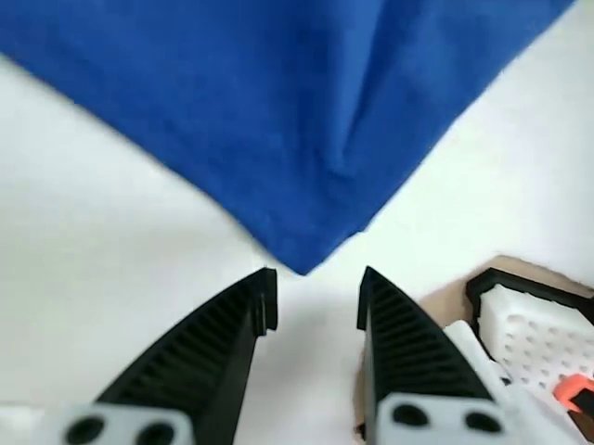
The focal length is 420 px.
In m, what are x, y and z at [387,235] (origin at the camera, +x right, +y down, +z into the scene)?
(0.040, 0.006, 0.183)

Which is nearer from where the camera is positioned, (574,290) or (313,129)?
(313,129)

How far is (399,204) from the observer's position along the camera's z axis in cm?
17.5

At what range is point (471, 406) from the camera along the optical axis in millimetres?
76

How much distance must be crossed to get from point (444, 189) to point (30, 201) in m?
0.167

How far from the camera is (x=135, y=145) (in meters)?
0.159

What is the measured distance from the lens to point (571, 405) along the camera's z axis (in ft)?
0.690

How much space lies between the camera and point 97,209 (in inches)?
6.69

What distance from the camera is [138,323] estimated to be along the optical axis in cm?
19.9

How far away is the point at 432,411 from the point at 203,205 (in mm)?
121

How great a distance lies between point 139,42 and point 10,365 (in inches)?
6.78

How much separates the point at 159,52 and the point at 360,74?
70mm

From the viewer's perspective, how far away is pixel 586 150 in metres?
0.168

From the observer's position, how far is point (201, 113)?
15.5 centimetres

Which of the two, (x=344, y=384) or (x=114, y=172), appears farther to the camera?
(x=344, y=384)

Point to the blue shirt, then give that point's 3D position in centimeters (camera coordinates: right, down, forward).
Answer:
[306,139], at (0.4, -3.2, 16.0)

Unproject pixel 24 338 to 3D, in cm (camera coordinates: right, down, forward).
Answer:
(-12.9, 5.5, 20.0)
